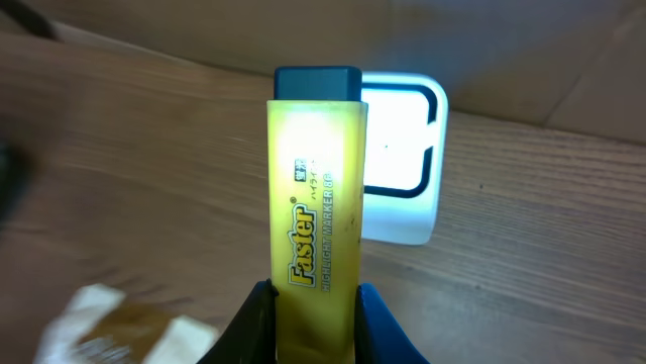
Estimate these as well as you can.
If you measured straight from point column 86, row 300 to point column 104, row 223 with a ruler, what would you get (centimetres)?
8.1 cm.
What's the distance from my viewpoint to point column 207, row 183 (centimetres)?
35.6 cm.
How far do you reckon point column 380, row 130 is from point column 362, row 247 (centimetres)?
11.0 cm.
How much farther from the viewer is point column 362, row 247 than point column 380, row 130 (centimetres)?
4.9 cm.
